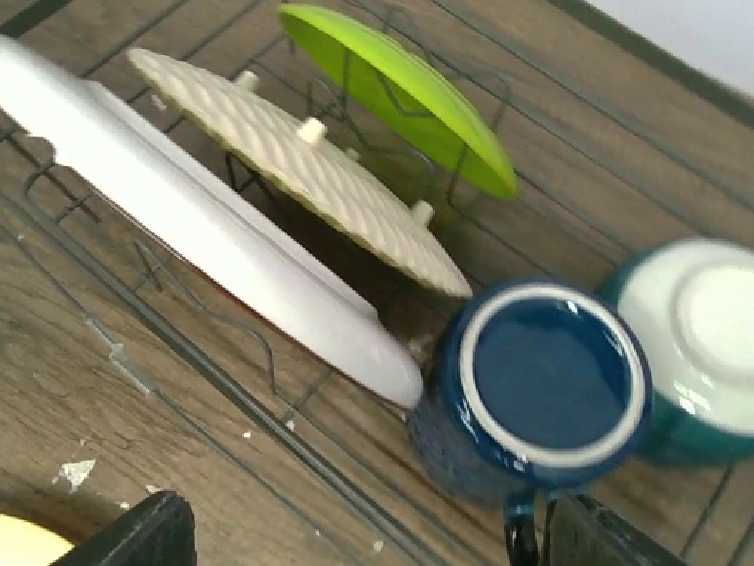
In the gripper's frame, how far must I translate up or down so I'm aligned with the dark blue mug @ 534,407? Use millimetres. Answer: Down: 47 millimetres
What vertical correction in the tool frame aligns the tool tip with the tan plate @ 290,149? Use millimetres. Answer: Up: 40 millimetres
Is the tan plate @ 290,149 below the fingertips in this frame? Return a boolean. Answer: False
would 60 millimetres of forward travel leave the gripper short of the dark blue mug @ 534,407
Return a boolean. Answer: True
